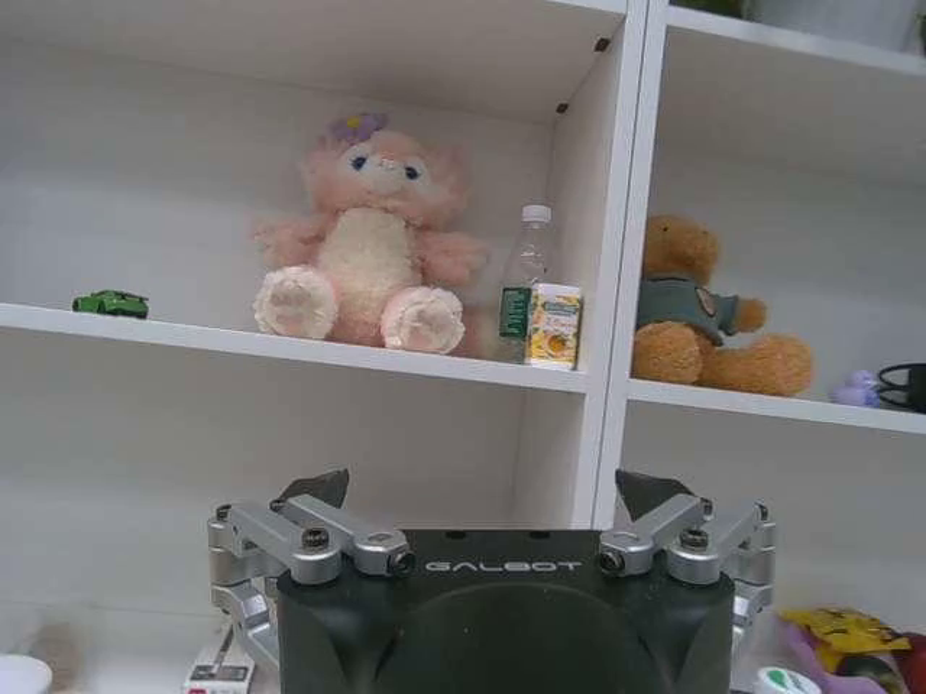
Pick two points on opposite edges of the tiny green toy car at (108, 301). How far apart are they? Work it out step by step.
Actual size ≈ 6.5 cm
Opposite edges: (76, 298), (148, 306)
Apparent size = √((148 − 76)² + (306 − 298)²) = 72 px
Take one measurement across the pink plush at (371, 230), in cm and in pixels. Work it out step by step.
Actual size ≈ 20.0 cm
Opposite edges: (293, 221), (481, 243)
Apparent size = √((481 − 293)² + (243 − 221)²) = 189 px
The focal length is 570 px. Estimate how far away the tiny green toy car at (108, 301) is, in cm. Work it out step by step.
Depth = focal length × actual size ÷ apparent size = 570 × 6.5 ÷ 72 = 51.5 cm
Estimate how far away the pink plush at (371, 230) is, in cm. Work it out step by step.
Depth = focal length × actual size ÷ apparent size = 570 × 20.0 ÷ 189 = 60.3 cm
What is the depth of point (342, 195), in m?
0.605
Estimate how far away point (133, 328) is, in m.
0.459
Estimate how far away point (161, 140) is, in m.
0.691
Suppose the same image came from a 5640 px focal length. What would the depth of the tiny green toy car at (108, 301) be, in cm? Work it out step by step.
Depth = focal length × actual size ÷ apparent size = 5640 × 6.5 ÷ 72 = 509.2 cm
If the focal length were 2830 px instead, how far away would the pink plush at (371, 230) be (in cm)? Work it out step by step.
Depth = focal length × actual size ÷ apparent size = 2830 × 20.0 ÷ 189 = 299.5 cm
